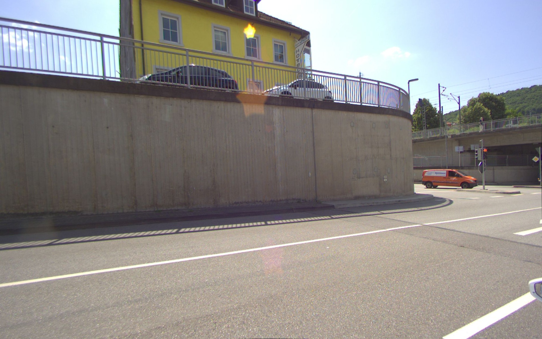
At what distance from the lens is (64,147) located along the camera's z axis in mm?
7529

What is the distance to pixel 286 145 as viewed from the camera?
11.3 meters

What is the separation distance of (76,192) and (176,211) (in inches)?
106

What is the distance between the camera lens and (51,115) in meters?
7.42

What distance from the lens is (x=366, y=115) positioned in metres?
13.8

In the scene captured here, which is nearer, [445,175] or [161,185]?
[161,185]

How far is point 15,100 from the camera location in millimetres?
7038

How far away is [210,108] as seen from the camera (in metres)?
9.60

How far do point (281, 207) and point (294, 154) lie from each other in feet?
8.43

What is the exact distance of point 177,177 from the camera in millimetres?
9074

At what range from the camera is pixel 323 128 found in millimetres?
12262

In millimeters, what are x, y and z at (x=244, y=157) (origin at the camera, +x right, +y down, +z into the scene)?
(-1054, -498, 10251)

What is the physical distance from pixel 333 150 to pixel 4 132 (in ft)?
36.2

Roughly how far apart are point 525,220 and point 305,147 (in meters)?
7.47

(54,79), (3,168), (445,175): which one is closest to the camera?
(3,168)

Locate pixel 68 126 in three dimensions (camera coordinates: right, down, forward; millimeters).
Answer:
(-5598, -1191, 7589)

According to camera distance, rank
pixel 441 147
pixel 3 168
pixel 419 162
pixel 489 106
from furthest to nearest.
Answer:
1. pixel 489 106
2. pixel 419 162
3. pixel 441 147
4. pixel 3 168

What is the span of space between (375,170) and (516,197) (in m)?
8.19

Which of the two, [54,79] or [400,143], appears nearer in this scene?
[54,79]

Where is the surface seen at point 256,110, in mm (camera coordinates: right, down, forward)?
(-632, -2220, 10530)

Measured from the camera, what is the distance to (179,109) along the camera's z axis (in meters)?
9.07

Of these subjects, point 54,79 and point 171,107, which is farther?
point 171,107

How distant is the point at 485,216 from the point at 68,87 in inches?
514
